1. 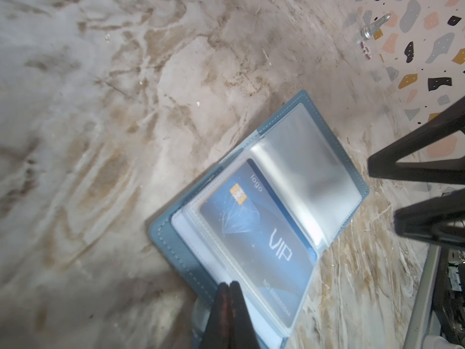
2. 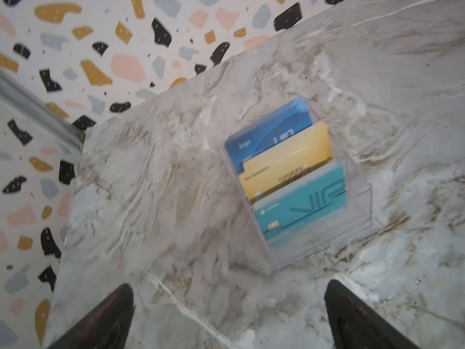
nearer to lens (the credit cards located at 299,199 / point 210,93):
The credit cards located at 299,199.
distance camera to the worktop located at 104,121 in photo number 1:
94 millimeters.
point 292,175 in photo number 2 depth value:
189 millimeters.
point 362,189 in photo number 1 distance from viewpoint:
172 millimeters.
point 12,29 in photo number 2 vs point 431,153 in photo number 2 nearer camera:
Point 431,153 in photo number 2.
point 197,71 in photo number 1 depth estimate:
138 millimeters.
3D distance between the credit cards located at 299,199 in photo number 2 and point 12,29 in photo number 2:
483 millimeters.
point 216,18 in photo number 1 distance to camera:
167 millimeters.
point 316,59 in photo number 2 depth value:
329 millimeters.
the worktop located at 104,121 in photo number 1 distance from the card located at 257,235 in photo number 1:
99 millimeters.
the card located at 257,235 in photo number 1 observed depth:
116 millimeters.
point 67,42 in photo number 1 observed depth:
94 millimeters.
